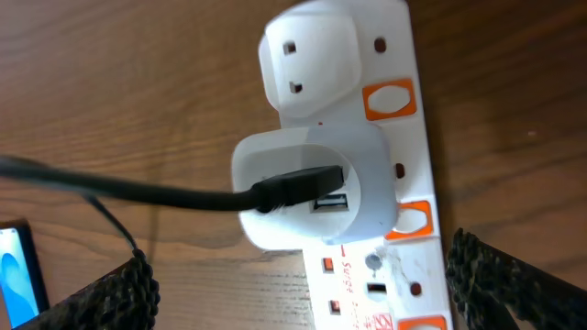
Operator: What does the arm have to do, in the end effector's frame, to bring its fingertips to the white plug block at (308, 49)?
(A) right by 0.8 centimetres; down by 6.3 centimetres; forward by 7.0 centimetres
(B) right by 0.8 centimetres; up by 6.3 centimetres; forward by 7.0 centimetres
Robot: B
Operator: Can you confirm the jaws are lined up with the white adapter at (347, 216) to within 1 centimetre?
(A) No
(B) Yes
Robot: A
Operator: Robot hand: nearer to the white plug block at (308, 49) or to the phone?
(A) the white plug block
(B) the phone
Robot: A
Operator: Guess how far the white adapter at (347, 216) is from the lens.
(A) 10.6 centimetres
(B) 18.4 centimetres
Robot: A
